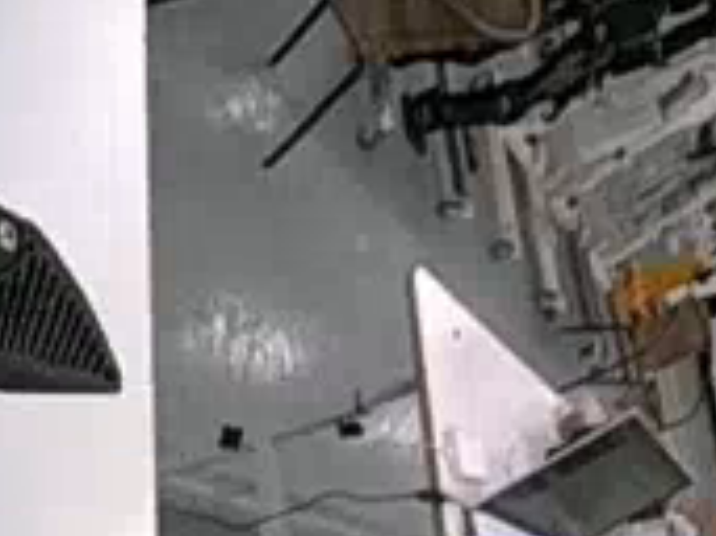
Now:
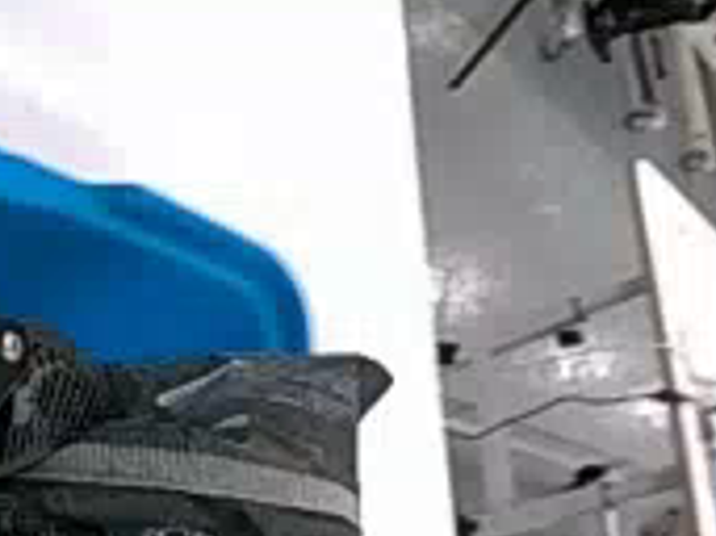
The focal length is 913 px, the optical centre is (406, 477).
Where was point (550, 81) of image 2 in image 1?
[364, 168]
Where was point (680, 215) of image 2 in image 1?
[455, 320]
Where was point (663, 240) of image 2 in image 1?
[437, 344]
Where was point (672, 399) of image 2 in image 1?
[435, 499]
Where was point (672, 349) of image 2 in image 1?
[438, 450]
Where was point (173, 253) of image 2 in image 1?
out of view
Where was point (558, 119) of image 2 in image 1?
[372, 203]
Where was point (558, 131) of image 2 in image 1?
[371, 215]
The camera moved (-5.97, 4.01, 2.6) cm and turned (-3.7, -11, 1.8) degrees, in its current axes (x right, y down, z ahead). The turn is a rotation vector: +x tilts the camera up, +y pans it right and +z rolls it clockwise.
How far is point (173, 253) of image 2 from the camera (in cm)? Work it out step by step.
Match in image 1: out of view, so can't triangulate
Depth ≈ 28.6 cm
